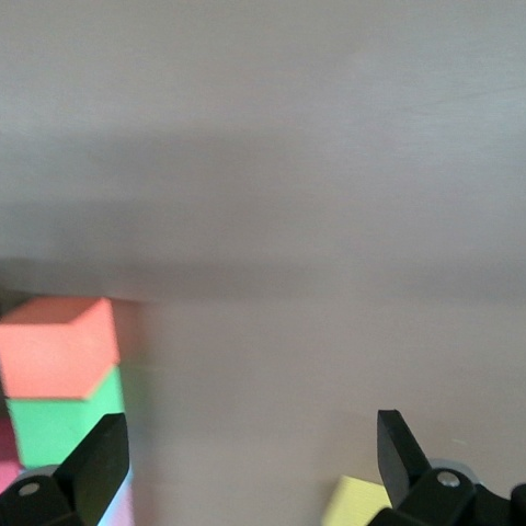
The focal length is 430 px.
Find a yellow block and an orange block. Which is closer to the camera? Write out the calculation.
Yellow block: at (357, 501), depth ~ 37.7 cm
Orange block: at (55, 344), depth ~ 30.4 cm
Compare the depths: 30.4 < 37.7
Closer to the camera: orange block
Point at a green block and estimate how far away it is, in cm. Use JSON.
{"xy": [50, 426], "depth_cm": 32.6}
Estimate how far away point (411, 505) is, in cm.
9.3
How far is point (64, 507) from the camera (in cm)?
9.4
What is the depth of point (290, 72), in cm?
29.8
